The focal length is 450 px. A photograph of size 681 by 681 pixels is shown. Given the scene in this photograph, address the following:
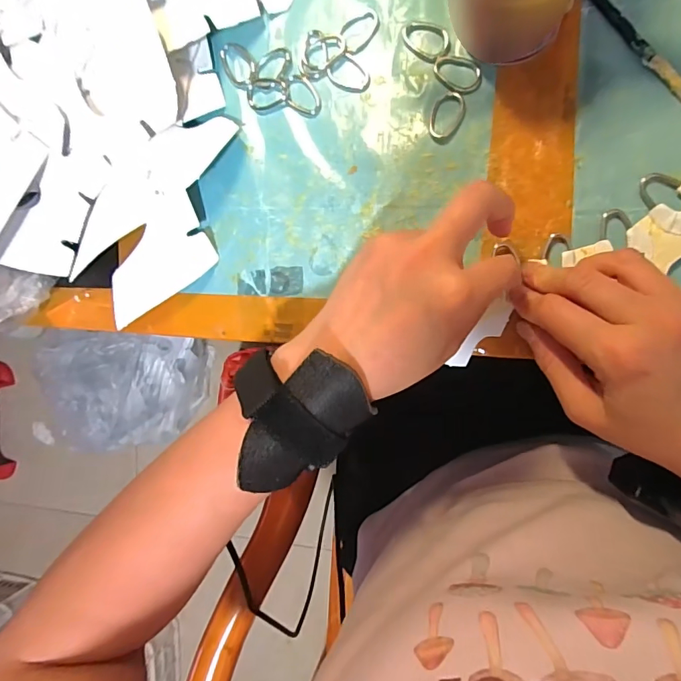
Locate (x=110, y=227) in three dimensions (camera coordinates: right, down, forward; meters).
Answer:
(-0.157, -0.079, 0.326)

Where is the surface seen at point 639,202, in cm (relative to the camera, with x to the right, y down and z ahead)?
(17.7, -8.1, 24.9)

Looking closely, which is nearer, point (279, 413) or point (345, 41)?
point (279, 413)

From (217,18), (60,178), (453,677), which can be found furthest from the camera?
(60,178)

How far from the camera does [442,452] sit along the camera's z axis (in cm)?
43.4

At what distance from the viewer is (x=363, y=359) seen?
0.224 meters

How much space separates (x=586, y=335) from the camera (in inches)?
8.32

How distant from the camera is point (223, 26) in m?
0.284

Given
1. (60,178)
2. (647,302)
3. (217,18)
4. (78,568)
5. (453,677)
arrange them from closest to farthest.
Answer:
(453,677), (647,302), (78,568), (217,18), (60,178)

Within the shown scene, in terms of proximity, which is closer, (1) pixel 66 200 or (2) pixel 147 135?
(2) pixel 147 135

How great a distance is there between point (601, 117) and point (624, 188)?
0.143 feet

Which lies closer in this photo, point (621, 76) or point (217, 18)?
point (621, 76)

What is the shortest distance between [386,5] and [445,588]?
33.5cm

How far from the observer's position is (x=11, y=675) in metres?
0.216

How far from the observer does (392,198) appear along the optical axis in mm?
286

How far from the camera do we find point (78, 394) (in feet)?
3.457

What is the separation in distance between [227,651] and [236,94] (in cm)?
43.4

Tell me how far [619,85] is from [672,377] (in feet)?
0.559

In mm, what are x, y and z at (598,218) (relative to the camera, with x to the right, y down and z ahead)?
(156, -74, 257)

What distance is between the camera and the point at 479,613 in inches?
7.47

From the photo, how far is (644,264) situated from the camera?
0.712ft

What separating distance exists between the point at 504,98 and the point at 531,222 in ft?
0.247

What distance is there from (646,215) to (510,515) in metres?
0.205
